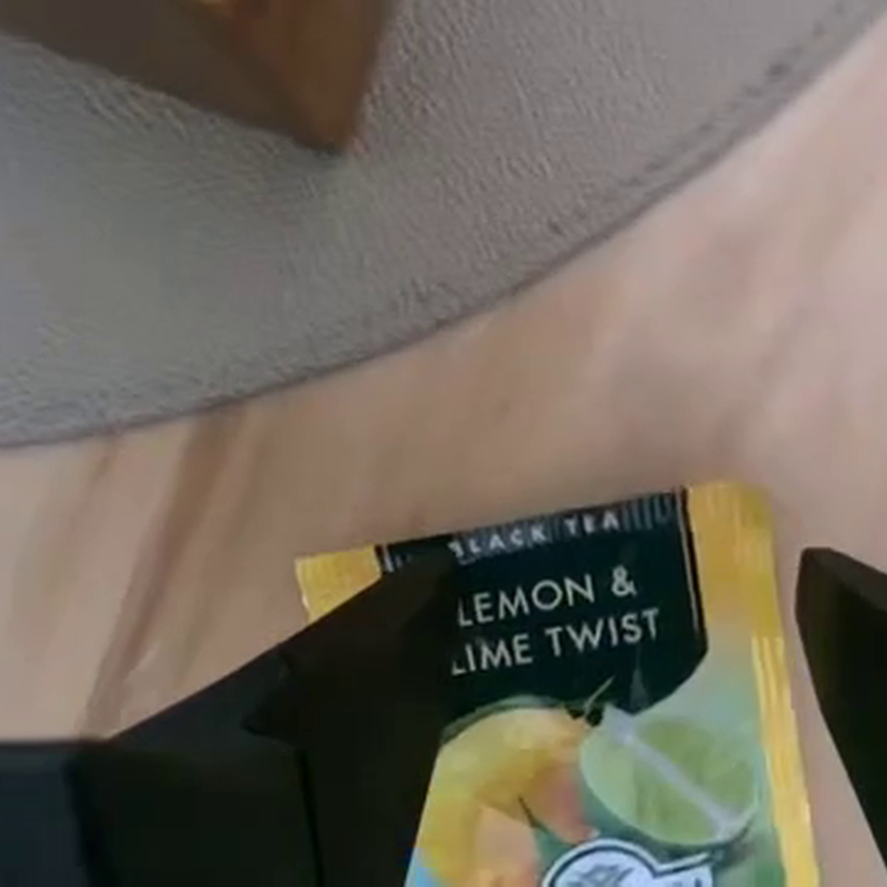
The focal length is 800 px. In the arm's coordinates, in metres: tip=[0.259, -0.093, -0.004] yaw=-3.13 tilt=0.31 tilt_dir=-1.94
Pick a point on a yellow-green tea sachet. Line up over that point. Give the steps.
Yellow-green tea sachet: pixel (617, 765)
Spot straight below the gripper: (634, 589)
Gap right in the picture ~ -0.002 m
Gap up in the picture ~ -0.026 m
Picture right, in the arm's axes = (cos(yaw), sin(yaw)) = (cos(-3.13), sin(-3.13)) = (-1.000, -0.012)
Picture up, in the arm's axes = (-sin(yaw), cos(yaw)) = (0.012, -1.000)
Move = gap right * picture right + gap up * picture up = -0.002 * (-1.000, -0.012) + (-0.026) * (0.012, -1.000) = (0.002, 0.026) m
New position = tip + move = (0.259, -0.093) + (0.002, 0.026) = (0.261, -0.067) m
Distance to move = sqrt(0.002**2 + 0.026**2) = 0.026 m
Lined up before moving (within 0.02 m)? 0.026 >= 0.02, so no
